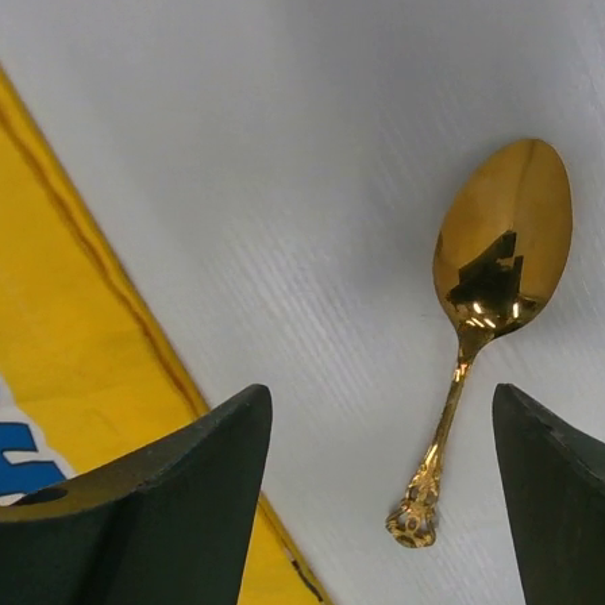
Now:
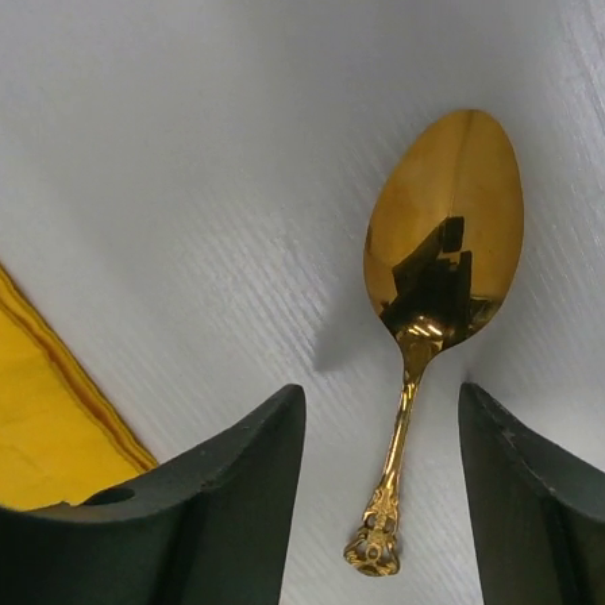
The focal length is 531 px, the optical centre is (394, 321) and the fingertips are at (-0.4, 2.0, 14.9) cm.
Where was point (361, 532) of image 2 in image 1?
[403, 503]
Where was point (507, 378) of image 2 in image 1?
[547, 366]
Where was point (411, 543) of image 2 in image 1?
[447, 517]
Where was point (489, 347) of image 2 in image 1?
[533, 338]
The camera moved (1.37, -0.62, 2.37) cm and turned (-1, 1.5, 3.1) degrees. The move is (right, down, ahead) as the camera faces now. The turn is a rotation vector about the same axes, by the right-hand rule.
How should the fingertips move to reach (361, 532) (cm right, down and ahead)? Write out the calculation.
Same point in image 1: (403, 503)
Lens distortion: small
Corrected for the turn = (403, 503) rotated by (1, -1.5, -3.1) degrees = (399, 492)
Parallax in y = 492 - 532 = -40 px
Pixels from centre = 492 - 321 = 171 px
Depth = (focal length * move down - pixels from centre * move ahead) / parallax = (531 * (-0.62) - 171 * 2.37) / (-40) = (-329.22 - 405.27) / (-40) = -734.49 / (-40) = 18.4 cm
Right of the camera = (x - centre x) * depth / focal length = (361 - 394) * 18.4 / 531 = -1.1 cm
Down from the camera = (y - centre y) * depth / focal length = (532 - 321) * 18.4 / 531 = 7.3 cm
From the fingertips = (right, down, depth) - fingertips = (-1.1, 7.3, 18.4) - (-0.4, 2.0, 14.9) = (-0.7, 5.3, 3.5) cm
Would the fingertips close on that exact spot? no
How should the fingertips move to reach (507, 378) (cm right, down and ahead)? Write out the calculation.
Same point in image 1: (547, 366)
Lens distortion: small
Corrected for the turn = (547, 366) rotated by (1, -1.5, -3.1) degrees = (534, 349)
Parallax in y = 349 - 378 = -29 px
Pixels from centre = 349 - 321 = 28 px
Depth = (focal length * move down - pixels from centre * move ahead) / parallax = (531 * (-0.62) - 28 * 2.37) / (-29) = (-329.22 - 66.36) / (-29) = -395.58 / (-29) = 13.6 cm
Right of the camera = (x - centre x) * depth / focal length = (507 - 394) * 13.6 / 531 = 2.9 cm
Down from the camera = (y - centre y) * depth / focal length = (378 - 321) * 13.6 / 531 = 1.5 cm
From the fingertips = (right, down, depth) - fingertips = (2.9, 1.5, 13.6) - (-0.4, 2.0, 14.9) = (3.3, -0.5, -1.3) cm
Would the fingertips close on that exact spot? maybe
